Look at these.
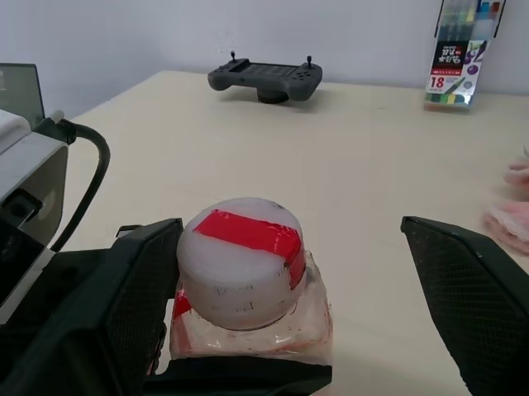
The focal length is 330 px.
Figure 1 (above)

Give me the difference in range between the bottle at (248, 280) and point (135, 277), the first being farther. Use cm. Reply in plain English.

Depth difference is 2.0 cm.

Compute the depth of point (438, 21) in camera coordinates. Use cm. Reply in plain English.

Its depth is about 49.9 cm.

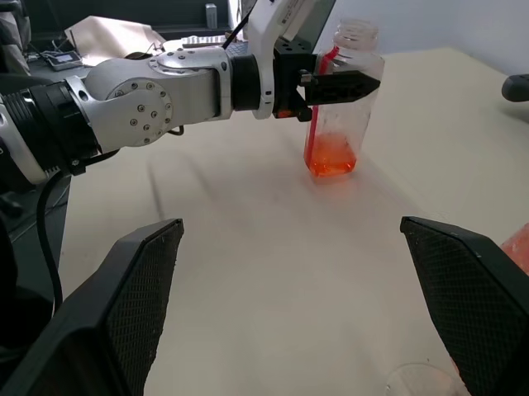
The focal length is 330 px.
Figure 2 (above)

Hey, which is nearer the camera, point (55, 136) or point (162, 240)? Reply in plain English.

Point (162, 240) is closest.

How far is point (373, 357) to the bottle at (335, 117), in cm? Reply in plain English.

roughly 23.4 cm

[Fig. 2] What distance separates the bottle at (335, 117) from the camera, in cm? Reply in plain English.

About 34.9 cm from the camera.

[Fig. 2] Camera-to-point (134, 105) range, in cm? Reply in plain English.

25.8 cm from the camera.

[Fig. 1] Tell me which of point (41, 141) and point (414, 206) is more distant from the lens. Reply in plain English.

I think point (414, 206).

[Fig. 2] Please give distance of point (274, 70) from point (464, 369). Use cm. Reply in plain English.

Around 27.6 cm, point to point.

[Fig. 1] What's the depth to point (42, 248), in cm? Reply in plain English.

Approximately 12.6 cm.

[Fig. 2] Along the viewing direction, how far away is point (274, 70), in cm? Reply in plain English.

Around 29.8 cm.

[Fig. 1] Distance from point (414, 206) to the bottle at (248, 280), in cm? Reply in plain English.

About 31.3 cm apart.

